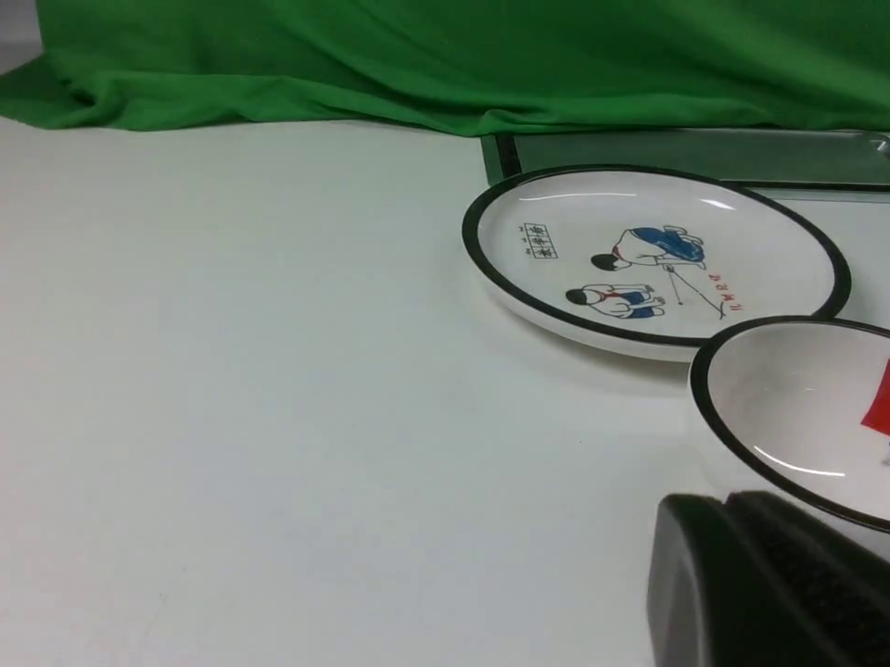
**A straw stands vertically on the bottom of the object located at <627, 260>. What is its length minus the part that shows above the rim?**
Approximately 0.018 m.

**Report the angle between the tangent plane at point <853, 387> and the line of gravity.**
Approximately 23°.

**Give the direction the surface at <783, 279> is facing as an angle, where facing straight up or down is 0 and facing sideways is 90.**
Approximately 22°.

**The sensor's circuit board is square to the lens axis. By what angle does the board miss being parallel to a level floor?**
Approximately 55°.

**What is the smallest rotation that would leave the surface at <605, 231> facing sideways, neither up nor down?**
Approximately 89°.

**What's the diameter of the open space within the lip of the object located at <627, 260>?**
Approximately 0.178 m.

